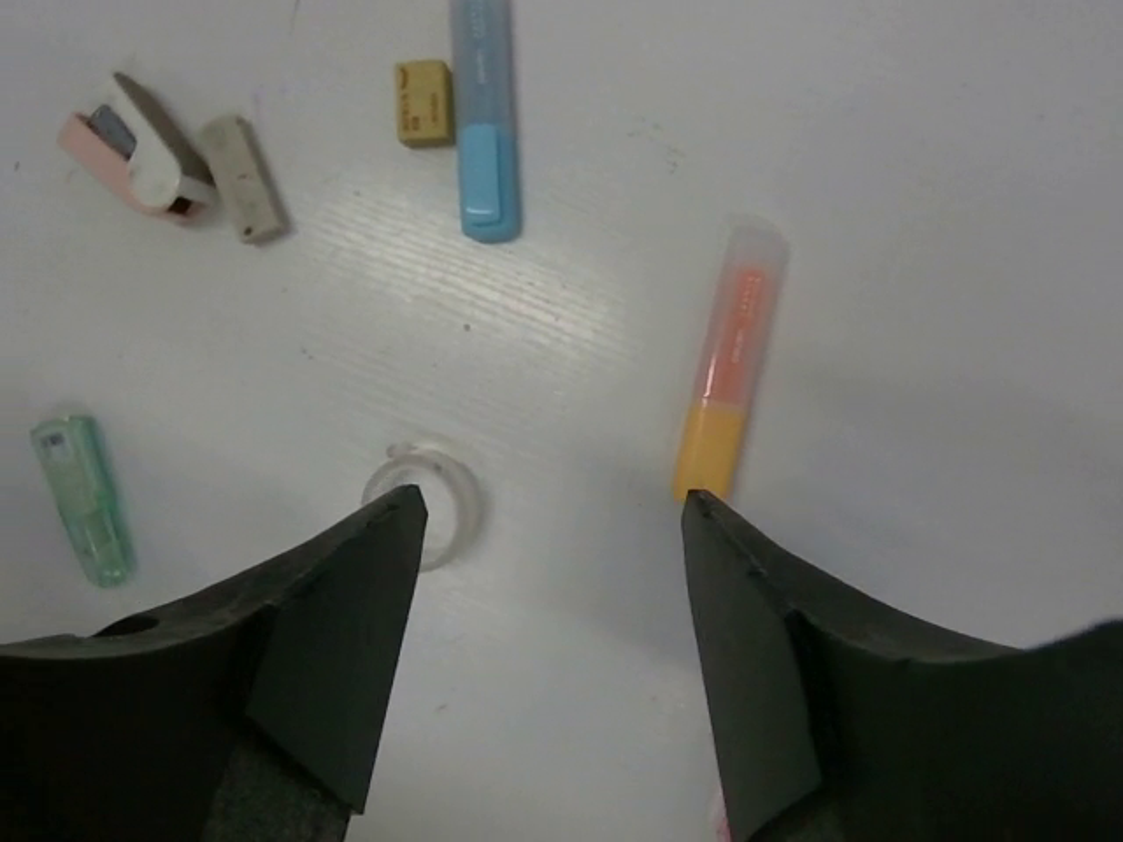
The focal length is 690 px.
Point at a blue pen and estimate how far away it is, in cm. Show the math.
Location: (488, 202)
Edges: (457, 122), (513, 119)
Span in the image = √((513 − 457)² + (122 − 119)²) = 56 px
Real span ≈ 2.4 cm
Depth = focal length × real span ÷ span in the image = 690 × 2.4 ÷ 56 = 29.6 cm
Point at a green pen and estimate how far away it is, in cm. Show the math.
Location: (67, 442)
Edges: (58, 418), (120, 582)
Span in the image = √((120 − 58)² + (582 − 418)²) = 175 px
Real span ≈ 8.3 cm
Depth = focal length × real span ÷ span in the image = 690 × 8.3 ÷ 175 = 32.7 cm
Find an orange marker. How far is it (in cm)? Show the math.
Location: (755, 258)
Edges: (703, 358), (759, 371)
Span in the image = √((759 − 703)² + (371 − 358)²) = 57 px
Real span ≈ 2.4 cm
Depth = focal length × real span ÷ span in the image = 690 × 2.4 ÷ 57 = 29.1 cm
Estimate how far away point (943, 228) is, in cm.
28.2
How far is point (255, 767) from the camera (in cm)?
7.4
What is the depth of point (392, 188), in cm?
30.6
